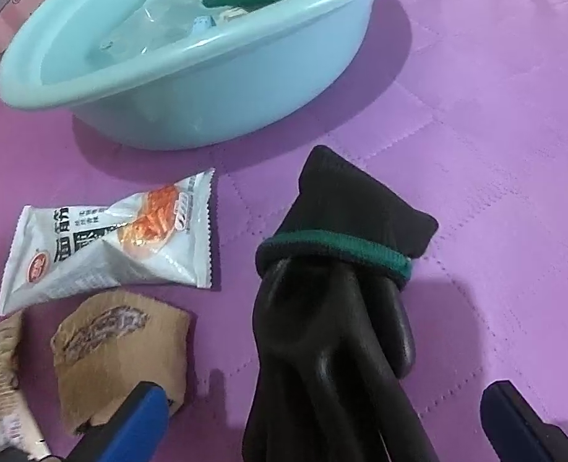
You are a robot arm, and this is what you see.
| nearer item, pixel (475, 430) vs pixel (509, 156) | Pixel (475, 430). |
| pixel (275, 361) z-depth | 12.6 cm. |
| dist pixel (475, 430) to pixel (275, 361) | 8.5 cm. |
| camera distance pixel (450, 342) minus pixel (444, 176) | -3.8 cm. |
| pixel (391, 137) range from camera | 19.7 cm. |
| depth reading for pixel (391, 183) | 18.3 cm. |
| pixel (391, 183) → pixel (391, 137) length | 3.1 cm. |
